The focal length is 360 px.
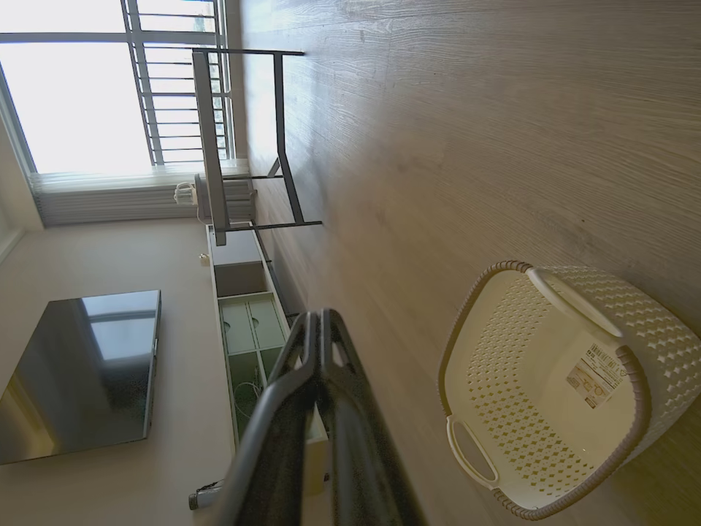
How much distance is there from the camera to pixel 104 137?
3.267m

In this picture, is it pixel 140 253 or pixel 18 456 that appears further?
pixel 140 253

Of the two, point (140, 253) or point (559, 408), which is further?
point (140, 253)

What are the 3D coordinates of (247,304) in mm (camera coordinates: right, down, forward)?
(-556, 227, 1924)

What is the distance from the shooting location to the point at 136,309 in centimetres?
226.1

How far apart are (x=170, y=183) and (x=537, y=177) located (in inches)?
142.83

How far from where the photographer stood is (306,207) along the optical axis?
1.806 meters

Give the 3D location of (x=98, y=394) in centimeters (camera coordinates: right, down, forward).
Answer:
(-125.1, 65.7, 169.3)

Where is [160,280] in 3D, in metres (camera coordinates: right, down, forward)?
(-1.485, 0.139, 2.727)

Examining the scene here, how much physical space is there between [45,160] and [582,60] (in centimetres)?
422.3

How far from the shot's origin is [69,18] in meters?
2.744

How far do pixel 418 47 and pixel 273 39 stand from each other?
1.633 m

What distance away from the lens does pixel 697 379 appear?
37.1cm

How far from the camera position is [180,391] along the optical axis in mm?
1915

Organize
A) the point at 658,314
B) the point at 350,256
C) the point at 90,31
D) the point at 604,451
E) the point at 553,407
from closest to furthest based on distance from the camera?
the point at 658,314
the point at 604,451
the point at 553,407
the point at 350,256
the point at 90,31

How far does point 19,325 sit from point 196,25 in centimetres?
283.8

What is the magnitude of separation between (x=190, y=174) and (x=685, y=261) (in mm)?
3879

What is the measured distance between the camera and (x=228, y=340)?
5.585ft

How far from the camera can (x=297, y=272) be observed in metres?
2.114

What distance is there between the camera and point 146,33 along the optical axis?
9.908 feet

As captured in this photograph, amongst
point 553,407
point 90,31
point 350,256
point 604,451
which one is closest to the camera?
point 604,451

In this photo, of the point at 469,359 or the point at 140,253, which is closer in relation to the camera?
the point at 469,359

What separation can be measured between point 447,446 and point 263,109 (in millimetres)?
2487
